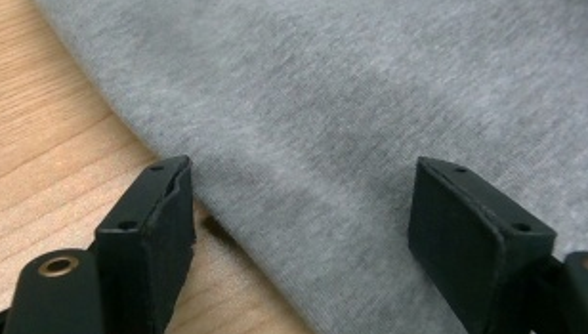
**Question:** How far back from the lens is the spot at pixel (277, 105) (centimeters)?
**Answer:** Around 10.7 cm.

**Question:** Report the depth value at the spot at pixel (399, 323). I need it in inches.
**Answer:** It's roughly 3.3 in from the lens.

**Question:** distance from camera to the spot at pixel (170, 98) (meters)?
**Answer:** Its depth is about 0.109 m.

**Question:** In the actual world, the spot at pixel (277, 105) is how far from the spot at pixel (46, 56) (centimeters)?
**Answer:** Around 8.6 cm, point to point.

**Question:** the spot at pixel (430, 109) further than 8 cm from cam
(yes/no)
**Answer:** yes

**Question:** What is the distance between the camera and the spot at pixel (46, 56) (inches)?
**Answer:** The depth is 5.2 in.

